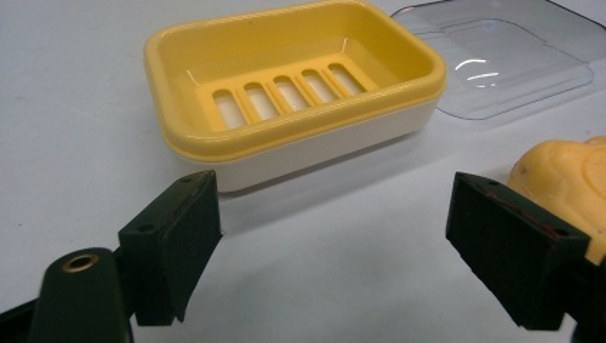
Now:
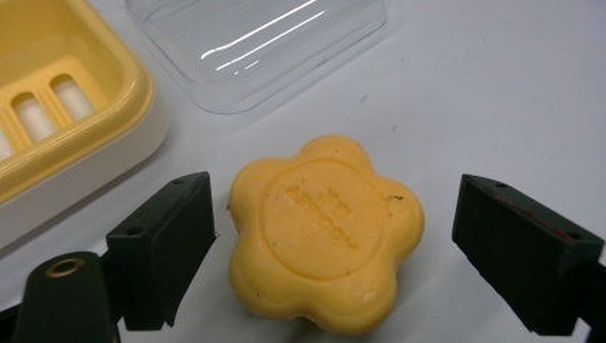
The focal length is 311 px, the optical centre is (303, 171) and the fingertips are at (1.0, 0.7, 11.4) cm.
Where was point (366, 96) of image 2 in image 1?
[589, 130]
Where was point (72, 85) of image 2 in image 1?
[340, 72]
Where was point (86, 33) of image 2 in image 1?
[374, 36]
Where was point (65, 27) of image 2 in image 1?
[348, 32]
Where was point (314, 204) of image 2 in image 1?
out of view
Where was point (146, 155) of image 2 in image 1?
[408, 130]
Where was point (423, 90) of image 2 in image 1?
out of view
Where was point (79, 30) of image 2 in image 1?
[358, 35]
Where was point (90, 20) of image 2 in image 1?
[392, 25]
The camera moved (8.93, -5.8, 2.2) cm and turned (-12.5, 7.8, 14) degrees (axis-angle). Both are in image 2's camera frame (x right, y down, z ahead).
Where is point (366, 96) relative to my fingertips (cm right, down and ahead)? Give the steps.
In image 1: (589, 130)
Lens distortion: small
Corrected for the turn = (589, 130) rotated by (12.5, -7.8, -14) degrees = (512, 4)
Shift in x = 512 − 366 = 146 px
Pixels from centre = 512 − 303 = 209 px
Depth = (focal length × move right − pixels from centre × move ahead) / shift = (311 × 8.93 − 209 × 2.2) / 146 = (2777.23 − 459.8) / 146 = 2317.43 / 146 = 15.9 cm
Right of the camera = (x − centre x) × depth / focal length = (366 − 303) × 15.9 / 311 = 3.2 cm
Down from the camera = (y − centre y) × depth / focal length = (96 − 171) × 15.9 / 311 = -3.8 cm
From the fingertips = (right, down, depth) − fingertips = (3.2, -3.8, 15.9) − (1.0, 0.7, 11.4) = (2.2, -4.5, 4.5) cm
Between the fingers? no
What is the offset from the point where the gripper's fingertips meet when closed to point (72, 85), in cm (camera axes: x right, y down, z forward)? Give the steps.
In image 1: (340, 72)
Lens distortion: small
Corrected for the turn = (340, 72) rotated by (12.5, -7.8, -14) degrees = (263, -10)
Shift in x = 263 − 72 = 191 px
Pixels from centre = 263 − 303 = -40 px
Depth = (focal length × move right − pixels from centre × move ahead) / shift = (311 × 8.93 − (-40) × 2.2) / 191 = (2777.23 − (-88)) / 191 = 2865.23 / 191 = 15.0 cm
Right of the camera ≈ -11.3 cm
Down from the camera ≈ -4.2 cm
From the fingertips = (right, down, depth) − fingertips = (-11.3, -4.2, 15.0) − (1.0, 0.7, 11.4) = (-12.3, -4.9, 3.6) cm
Between the fingers? no
